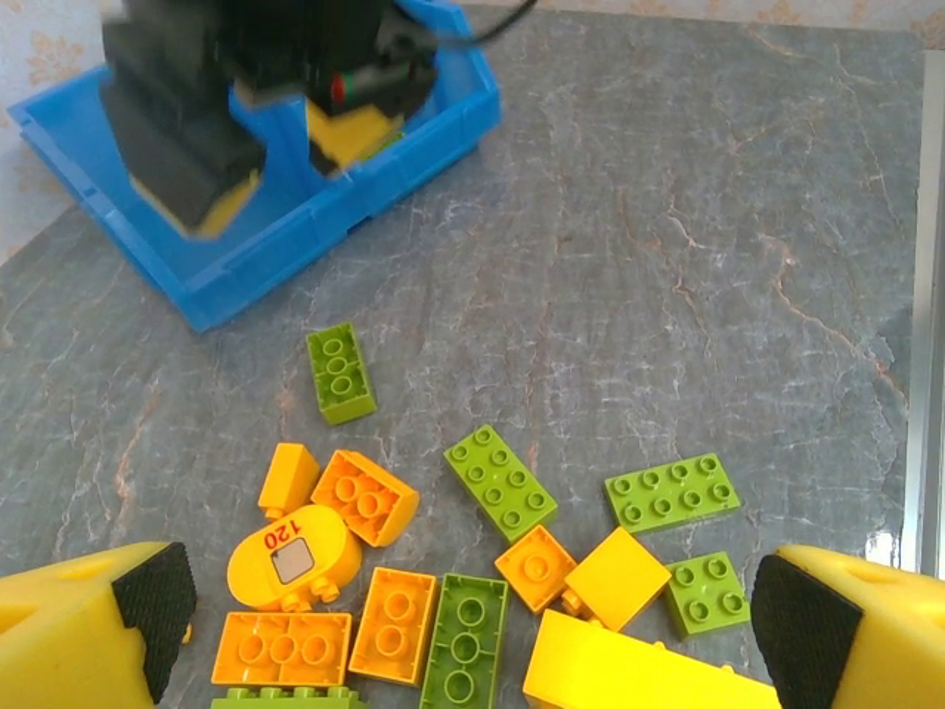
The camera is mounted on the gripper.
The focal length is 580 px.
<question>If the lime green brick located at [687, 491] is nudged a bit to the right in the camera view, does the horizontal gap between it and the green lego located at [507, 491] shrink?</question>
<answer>No.</answer>
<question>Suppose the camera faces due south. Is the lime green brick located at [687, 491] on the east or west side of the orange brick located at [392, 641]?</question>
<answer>West.</answer>
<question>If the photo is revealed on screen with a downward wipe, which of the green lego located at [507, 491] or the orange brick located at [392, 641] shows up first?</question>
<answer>The green lego.</answer>
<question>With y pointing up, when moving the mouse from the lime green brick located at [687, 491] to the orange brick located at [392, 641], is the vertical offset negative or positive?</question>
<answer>Negative.</answer>
